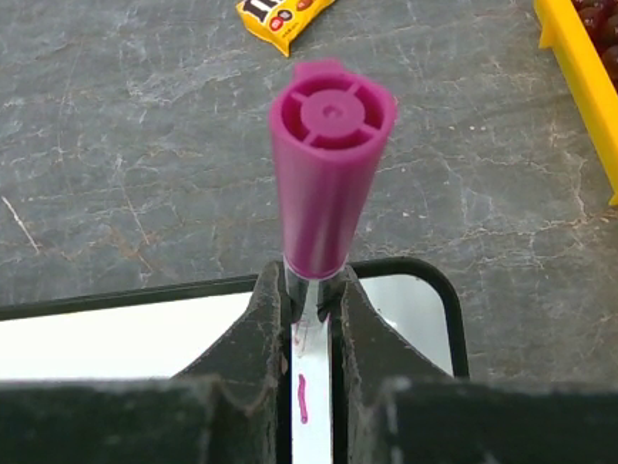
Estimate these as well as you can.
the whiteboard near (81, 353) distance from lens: 22.8 centimetres.
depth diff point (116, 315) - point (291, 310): 9.9 centimetres.
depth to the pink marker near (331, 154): 6.0 centimetres.
